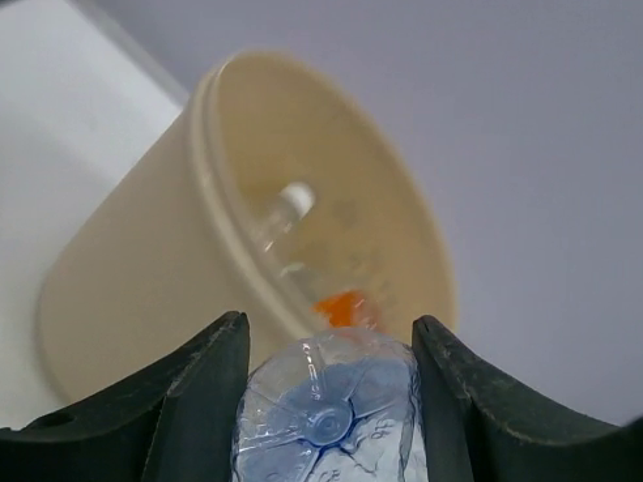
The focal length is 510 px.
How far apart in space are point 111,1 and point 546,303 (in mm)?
747

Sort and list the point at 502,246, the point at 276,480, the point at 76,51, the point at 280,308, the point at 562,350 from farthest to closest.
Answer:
1. the point at 562,350
2. the point at 502,246
3. the point at 76,51
4. the point at 280,308
5. the point at 276,480

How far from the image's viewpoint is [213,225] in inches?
9.78

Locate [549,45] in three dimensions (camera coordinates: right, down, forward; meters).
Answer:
(0.260, -0.224, 0.576)

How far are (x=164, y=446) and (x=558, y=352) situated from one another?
0.908 m

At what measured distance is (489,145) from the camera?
2.172 feet

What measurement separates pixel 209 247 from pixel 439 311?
0.201 m

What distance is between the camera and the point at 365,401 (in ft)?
0.405

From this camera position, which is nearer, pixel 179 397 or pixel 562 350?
pixel 179 397

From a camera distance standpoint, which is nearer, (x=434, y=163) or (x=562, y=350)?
(x=434, y=163)

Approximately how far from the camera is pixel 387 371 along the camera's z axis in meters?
0.127

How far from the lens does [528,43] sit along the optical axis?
1.902 ft

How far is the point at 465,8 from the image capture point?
0.572m

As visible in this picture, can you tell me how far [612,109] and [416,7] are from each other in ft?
0.876

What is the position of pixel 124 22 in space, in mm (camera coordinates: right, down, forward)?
(-243, -270, 660)

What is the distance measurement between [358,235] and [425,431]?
13.70 inches

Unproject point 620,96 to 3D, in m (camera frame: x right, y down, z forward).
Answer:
(0.356, -0.173, 0.593)

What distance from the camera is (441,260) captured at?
0.410m

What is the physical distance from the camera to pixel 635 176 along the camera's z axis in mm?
647

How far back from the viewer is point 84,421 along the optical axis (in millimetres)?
74

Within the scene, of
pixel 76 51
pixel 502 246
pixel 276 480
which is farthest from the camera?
pixel 502 246

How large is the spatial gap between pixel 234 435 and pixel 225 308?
5.64 inches

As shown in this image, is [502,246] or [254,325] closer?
[254,325]
